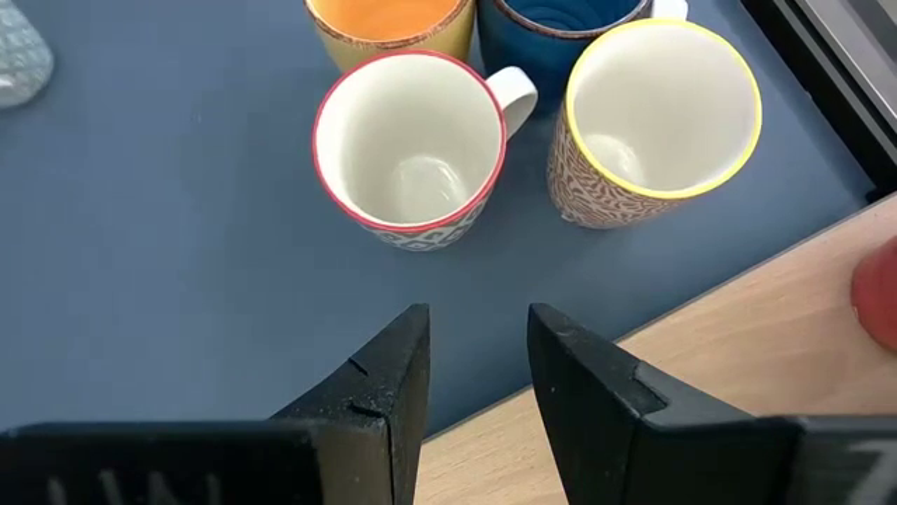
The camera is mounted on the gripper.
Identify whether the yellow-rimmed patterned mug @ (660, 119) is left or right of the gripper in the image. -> right
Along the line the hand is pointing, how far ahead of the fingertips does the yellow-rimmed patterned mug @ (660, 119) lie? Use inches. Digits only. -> 6.6
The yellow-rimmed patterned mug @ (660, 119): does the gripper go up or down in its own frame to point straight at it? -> up
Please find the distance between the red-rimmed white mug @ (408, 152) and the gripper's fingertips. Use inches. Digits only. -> 7.7
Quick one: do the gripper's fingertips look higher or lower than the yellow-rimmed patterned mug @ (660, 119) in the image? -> lower
